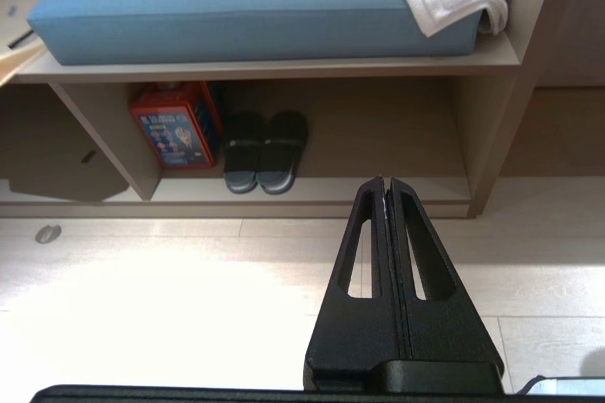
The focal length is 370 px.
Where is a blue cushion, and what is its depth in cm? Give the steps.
Pixel: (94, 31)
Opposite edges: (36, 32), (476, 32)
Apparent span = 476 - 36 = 440 px
Actual span ≈ 69.5 cm
Distance from the camera = focal length * actual span / apparent span = 370 * 69.5 / 440 = 58.4 cm
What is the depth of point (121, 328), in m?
0.774
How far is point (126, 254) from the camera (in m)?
0.883
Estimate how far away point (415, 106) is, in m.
1.057
